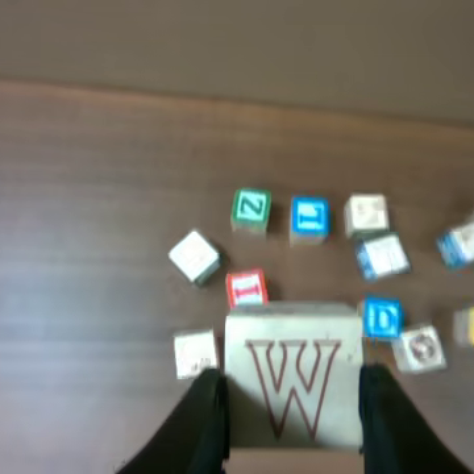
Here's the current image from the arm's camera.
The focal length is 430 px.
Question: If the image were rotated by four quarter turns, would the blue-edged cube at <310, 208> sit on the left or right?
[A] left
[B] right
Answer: B

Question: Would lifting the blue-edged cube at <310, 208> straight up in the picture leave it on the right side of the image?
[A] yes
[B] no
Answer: A

